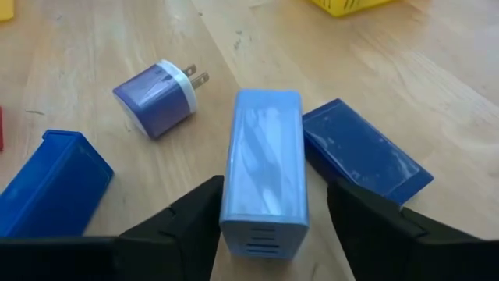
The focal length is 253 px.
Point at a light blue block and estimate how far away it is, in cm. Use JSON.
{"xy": [263, 172], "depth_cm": 8.0}
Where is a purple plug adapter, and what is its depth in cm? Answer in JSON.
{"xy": [157, 97], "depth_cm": 12.9}
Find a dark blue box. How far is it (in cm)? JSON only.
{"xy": [51, 183], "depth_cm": 9.4}
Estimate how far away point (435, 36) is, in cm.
20.4
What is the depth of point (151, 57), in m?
0.20
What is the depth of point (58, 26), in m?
0.23
